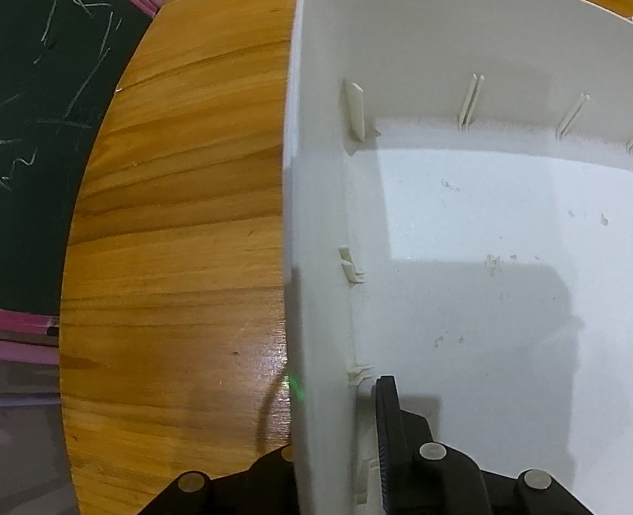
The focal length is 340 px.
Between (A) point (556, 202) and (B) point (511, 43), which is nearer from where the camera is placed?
(B) point (511, 43)

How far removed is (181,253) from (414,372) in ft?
0.383

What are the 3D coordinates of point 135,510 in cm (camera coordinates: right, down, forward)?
(-10.1, 12.4, 11.9)

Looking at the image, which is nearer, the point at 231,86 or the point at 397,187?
the point at 397,187

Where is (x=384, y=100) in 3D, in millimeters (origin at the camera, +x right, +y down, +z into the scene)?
(28, -70, 136)

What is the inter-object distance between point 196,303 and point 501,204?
0.144 m

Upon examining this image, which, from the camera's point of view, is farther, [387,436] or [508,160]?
[508,160]

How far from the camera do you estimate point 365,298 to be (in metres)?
0.130

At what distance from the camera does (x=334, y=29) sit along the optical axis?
0.312 feet

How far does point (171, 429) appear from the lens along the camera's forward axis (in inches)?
5.08

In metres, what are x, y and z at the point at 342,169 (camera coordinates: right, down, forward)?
(0.010, -0.036, 0.134)

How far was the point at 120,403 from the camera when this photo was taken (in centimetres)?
13.6

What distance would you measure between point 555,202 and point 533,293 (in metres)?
0.049

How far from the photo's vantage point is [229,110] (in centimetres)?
17.4

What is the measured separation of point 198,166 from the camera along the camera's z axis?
0.165m

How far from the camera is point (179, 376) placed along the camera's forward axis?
0.135m

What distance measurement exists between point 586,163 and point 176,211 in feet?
0.708

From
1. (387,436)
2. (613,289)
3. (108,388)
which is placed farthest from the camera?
(108,388)

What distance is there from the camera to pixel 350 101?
127mm

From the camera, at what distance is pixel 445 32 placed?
9.7 cm

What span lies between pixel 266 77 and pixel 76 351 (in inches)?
7.38

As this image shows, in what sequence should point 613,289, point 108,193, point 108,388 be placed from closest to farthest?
point 613,289 → point 108,388 → point 108,193

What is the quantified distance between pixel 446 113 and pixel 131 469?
0.232 meters
